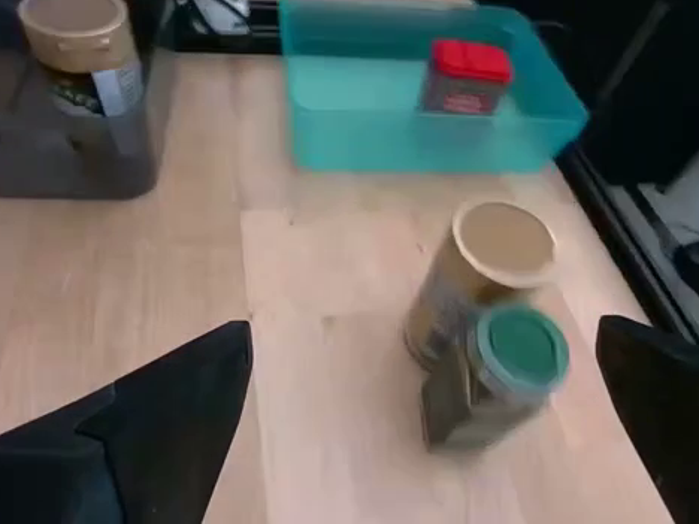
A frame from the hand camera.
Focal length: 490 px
left or right from the gripper to the red blocky spice tin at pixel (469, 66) ... right
gripper-frame offset to the green lid ... 2 in right / 2 in down / 4 in forward
tool tip to the green-lidded spice jar at pixel (493, 381) ... 5 in
Up or down in image to aim the jaws at the grey bin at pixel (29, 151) ... up
left/right shift for the grey bin ... 9 in left
